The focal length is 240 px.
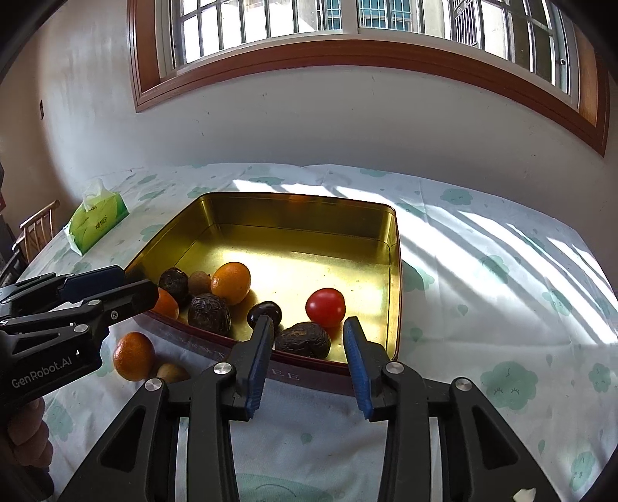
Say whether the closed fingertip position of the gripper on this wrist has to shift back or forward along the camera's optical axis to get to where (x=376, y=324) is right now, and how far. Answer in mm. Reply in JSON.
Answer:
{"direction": "forward", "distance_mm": 56}

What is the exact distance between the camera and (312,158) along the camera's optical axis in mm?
567

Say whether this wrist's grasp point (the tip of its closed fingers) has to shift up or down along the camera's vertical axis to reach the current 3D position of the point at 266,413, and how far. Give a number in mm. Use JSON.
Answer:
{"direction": "down", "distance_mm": 66}

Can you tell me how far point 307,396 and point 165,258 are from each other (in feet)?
0.67

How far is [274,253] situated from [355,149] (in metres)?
0.40

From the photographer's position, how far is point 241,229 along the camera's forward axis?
29.4 centimetres

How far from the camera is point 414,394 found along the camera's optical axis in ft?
0.20

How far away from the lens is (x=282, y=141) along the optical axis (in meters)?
0.56

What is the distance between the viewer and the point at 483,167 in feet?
1.38

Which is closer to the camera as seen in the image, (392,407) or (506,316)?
(392,407)

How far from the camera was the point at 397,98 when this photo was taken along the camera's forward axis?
404 millimetres

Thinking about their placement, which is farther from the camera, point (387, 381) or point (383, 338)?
point (383, 338)

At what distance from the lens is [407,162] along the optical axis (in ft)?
1.62

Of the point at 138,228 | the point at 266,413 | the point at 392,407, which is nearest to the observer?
the point at 392,407

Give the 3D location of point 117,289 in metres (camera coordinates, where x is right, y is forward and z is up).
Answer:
(-0.108, 0.102, -0.015)

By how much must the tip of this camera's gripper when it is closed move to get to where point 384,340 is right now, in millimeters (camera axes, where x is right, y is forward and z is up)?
(59, 44, -25)

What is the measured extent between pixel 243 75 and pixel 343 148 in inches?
13.07

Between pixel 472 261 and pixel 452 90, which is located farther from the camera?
pixel 452 90

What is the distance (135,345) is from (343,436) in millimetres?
163

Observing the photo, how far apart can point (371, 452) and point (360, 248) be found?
0.650 ft

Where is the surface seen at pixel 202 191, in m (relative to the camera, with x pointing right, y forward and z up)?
(-0.200, 0.404, 0.133)

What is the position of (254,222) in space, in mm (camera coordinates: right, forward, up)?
(-68, 292, 50)

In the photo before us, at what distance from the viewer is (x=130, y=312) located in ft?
0.34

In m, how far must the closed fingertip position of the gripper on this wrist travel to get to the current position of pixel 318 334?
0.03

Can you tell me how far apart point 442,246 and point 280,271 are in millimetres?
193

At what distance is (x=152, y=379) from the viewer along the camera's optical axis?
6.3 centimetres

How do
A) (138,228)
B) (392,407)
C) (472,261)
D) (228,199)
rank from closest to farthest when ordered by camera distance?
(392,407) → (472,261) → (228,199) → (138,228)
